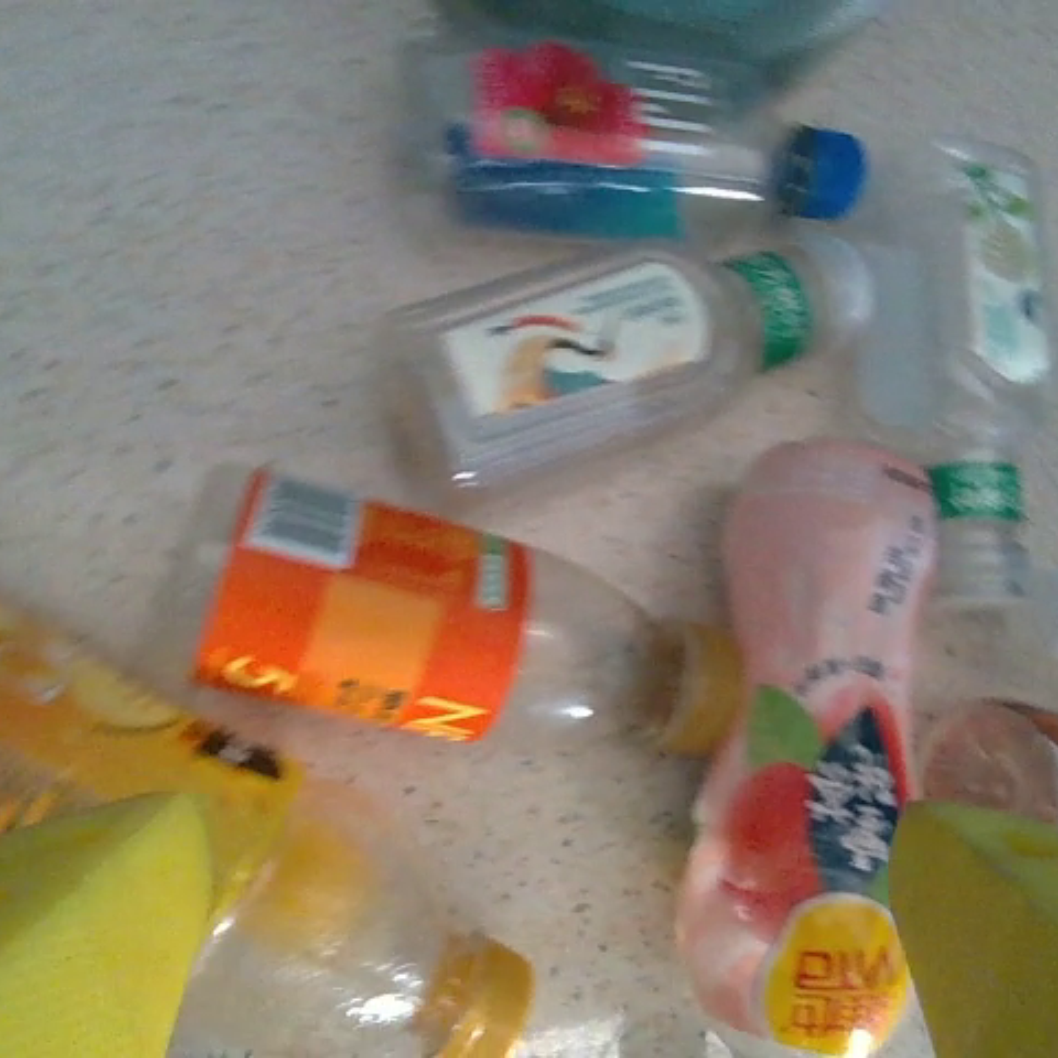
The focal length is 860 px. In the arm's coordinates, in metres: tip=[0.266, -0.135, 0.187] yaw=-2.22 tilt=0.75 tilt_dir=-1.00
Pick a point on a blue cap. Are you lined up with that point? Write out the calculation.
Blue cap: pixel (823, 166)
Going straight down, the gripper lands at: (374, 763)
Gap right in the image ≈ 0.141 m
Gap up in the image ≈ 0.200 m
Image right, in the arm's axes = (cos(yaw), sin(yaw)) = (cos(-2.22), sin(-2.22)) = (-0.605, -0.797)
Image up, in the arm's axes = (-sin(yaw), cos(yaw)) = (0.797, -0.605)
Move = gap right × image right + gap up × image up = 0.141 × (-0.605, -0.797) + 0.200 × (0.797, -0.605) = (0.074, -0.233) m
Goal = tip + move = (0.266, -0.135) + (0.074, -0.233) = (0.340, -0.368) m
Distance to move = √(0.074² + (-0.233)²) = 0.244 m
Lined up (within 0.02 m)? 0.244 ≥ 0.02, so no
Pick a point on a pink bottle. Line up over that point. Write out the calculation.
Pink bottle: pixel (787, 937)
Going straight down, the gripper lands at: (374, 763)
Gap right in the image ≈ 0.100 m
Gap up in the image ≈ -0.042 m
Image right, in the arm's axes = (cos(yaw), sin(yaw)) = (cos(-2.22), sin(-2.22)) = (-0.605, -0.797)
Image up, in the arm's axes = (-sin(yaw), cos(yaw)) = (0.797, -0.605)
Move = gap right × image right + gap up × image up = 0.100 × (-0.605, -0.797) + (-0.042) × (0.797, -0.605) = (-0.094, -0.054) m
Goal = tip + move = (0.266, -0.135) + (-0.094, -0.054) = (0.172, -0.189) m
Distance to move = √((-0.094)² + (-0.054)²) = 0.108 m
Lined up before the move (within 0.02 m)? 0.108 ≥ 0.02, so no
